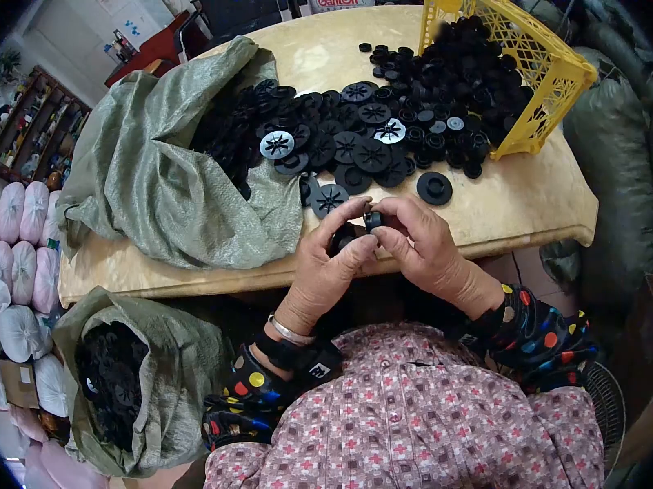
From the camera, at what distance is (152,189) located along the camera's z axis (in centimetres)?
39.0

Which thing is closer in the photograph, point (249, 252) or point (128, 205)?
point (249, 252)

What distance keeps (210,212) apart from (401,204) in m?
0.252

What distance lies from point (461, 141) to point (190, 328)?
0.538m

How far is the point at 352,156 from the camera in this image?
0.335 meters

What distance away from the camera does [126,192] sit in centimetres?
38.9

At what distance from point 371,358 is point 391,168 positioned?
258 mm

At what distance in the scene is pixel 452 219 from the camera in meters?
0.314

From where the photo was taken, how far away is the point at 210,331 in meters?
0.409

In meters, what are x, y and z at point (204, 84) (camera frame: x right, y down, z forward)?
(-0.222, -0.295, 0.352)

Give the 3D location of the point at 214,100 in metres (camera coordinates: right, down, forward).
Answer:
(-0.249, -0.325, 0.456)

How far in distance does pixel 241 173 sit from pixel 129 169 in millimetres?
291

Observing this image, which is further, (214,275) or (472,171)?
(214,275)

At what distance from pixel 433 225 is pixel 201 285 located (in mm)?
346

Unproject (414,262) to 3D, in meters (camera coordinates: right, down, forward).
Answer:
(0.084, 0.017, 0.229)

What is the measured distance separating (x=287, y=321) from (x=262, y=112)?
1.138 ft

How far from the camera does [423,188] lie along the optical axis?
0.321 metres

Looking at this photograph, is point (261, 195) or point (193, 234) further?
point (261, 195)

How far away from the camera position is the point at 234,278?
1.160 ft

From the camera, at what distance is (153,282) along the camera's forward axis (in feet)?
1.275

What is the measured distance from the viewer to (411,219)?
0.220 metres
